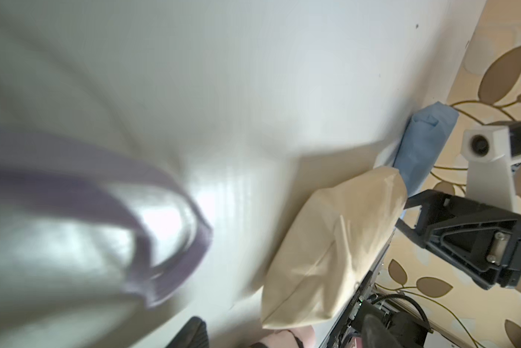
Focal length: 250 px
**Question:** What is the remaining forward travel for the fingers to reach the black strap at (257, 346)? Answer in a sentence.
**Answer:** The fingertips would draw even with the black strap at (257, 346) after a forward move of 0.028 metres.

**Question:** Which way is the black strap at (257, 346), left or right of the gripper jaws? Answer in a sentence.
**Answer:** Relative to my fingers, the black strap at (257, 346) is on my left.

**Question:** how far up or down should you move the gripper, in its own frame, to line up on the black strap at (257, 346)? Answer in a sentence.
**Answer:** The up/down offset of the black strap at (257, 346) from the tool axis, in gripper coordinates, is 0.053 metres down.

